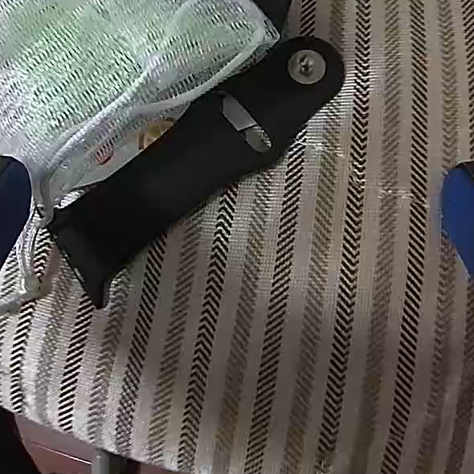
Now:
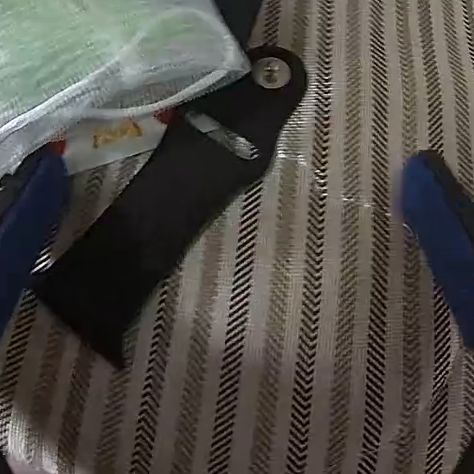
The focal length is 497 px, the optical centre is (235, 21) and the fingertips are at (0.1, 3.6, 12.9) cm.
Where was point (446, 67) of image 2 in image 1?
out of view
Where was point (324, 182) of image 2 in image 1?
[363, 175]
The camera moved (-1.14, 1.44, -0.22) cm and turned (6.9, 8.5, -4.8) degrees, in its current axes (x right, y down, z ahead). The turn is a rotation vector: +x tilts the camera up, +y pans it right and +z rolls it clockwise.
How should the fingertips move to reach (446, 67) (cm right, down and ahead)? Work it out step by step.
In image 1: out of view, so can't triangulate
Depth: about 13.7 cm
Right of the camera: about 6.2 cm
Down from the camera: about 1.4 cm
From the fingertips = (right, down, depth) - fingertips = (6.2, 1.4, 13.7) - (0.1, 3.6, 12.9) = (6.1, -2.2, 0.8) cm
Would the fingertips close on that exact spot? no
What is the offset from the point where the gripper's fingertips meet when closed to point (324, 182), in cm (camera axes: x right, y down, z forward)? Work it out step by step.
In image 1: (363, 175)
Lens distortion: noticeable, but triangulation still works here
Corrected for the turn = (363, 175) rotated by (-6.9, -8.5, 4.8) degrees = (275, 246)
Disparity in y = 246 - 182 = 64 px
Pixels from centre = 246 - 21 = 225 px
Depth = (focal length * move down - pixels from centre * move ahead) / disparity = (497 * 1.44 - 225 * (-0.22)) / 64 = (715.68 - (-49.5)) / 64 = 765.18 / 64 = 12.0 cm
Right of the camera: about 2.3 cm
Down from the camera: about 4.1 cm
From the fingertips = (right, down, depth) - fingertips = (2.3, 4.1, 12.0) - (0.1, 3.6, 12.9) = (2.2, 0.5, -0.9) cm
Would the fingertips close on that exact spot? maybe
